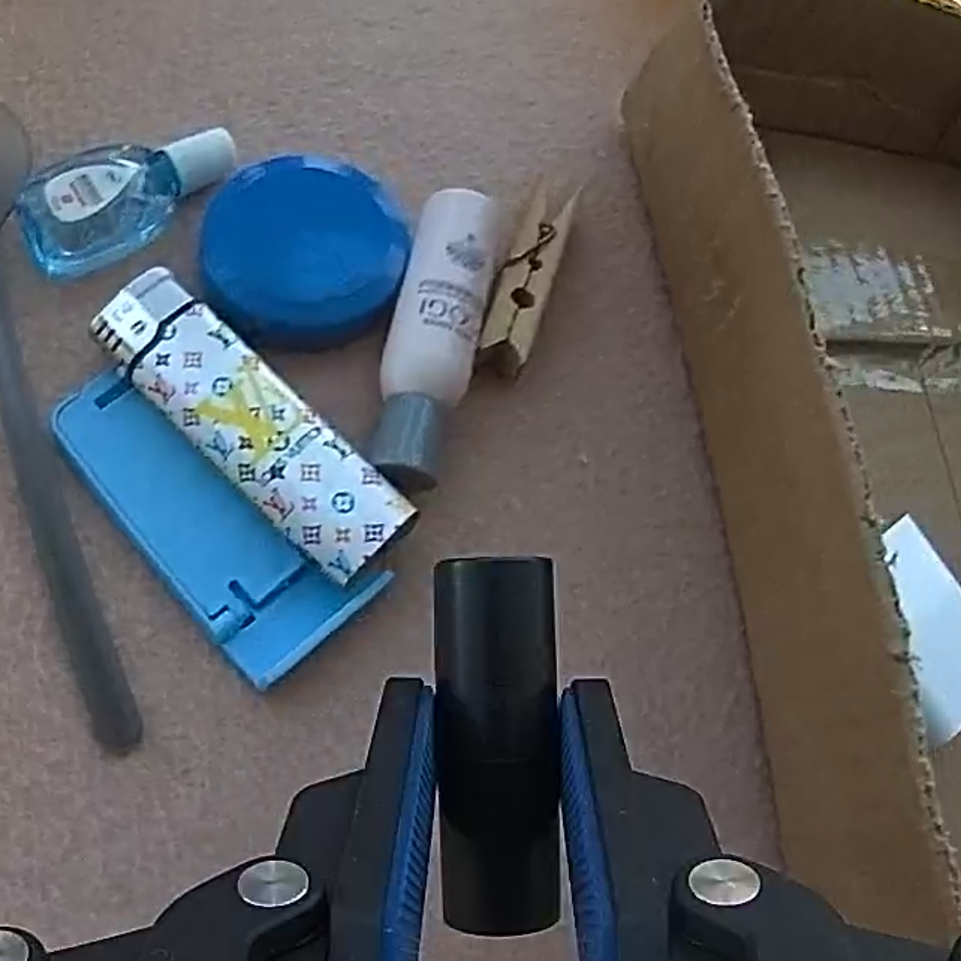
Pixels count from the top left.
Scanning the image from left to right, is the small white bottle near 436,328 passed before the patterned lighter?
No.
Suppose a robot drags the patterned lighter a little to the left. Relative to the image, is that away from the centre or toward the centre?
Away from the centre.
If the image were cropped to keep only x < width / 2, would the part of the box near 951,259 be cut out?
Yes.
